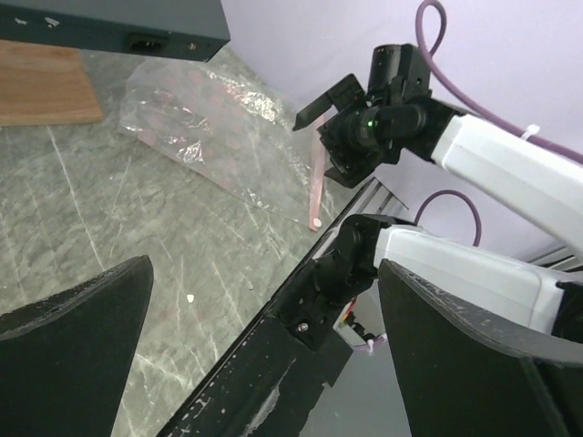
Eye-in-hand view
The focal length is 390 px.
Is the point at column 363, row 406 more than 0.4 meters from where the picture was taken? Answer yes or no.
yes
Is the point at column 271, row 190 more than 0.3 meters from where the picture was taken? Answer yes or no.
yes
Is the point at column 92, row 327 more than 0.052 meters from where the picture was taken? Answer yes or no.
yes
